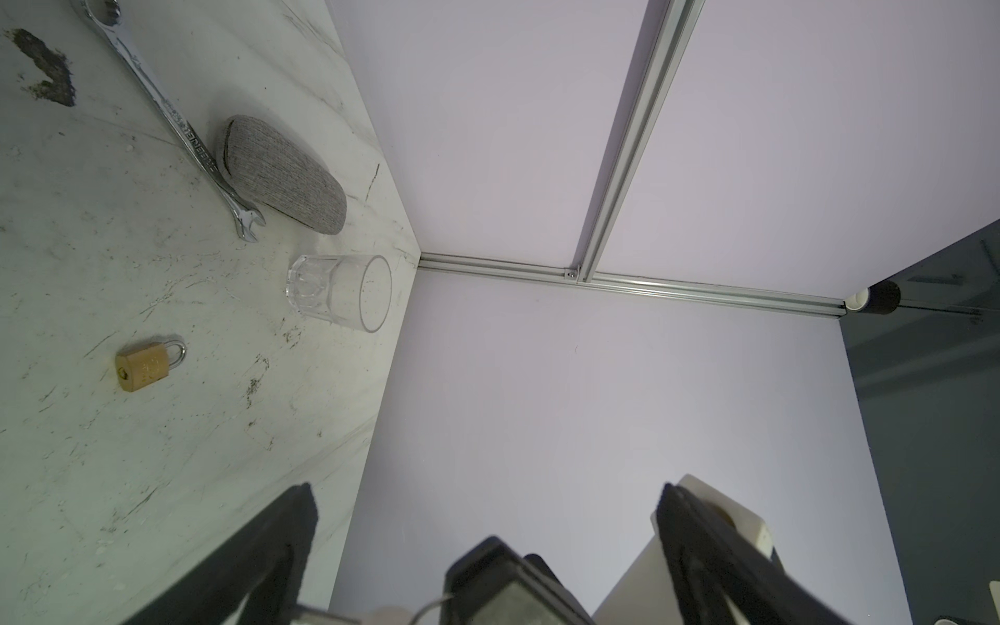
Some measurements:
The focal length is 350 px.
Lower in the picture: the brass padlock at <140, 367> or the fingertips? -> the fingertips
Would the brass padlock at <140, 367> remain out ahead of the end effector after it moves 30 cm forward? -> no
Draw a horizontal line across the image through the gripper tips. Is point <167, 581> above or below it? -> below
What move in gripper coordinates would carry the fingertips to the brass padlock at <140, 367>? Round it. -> left 9 in, down 2 in and forward 5 in
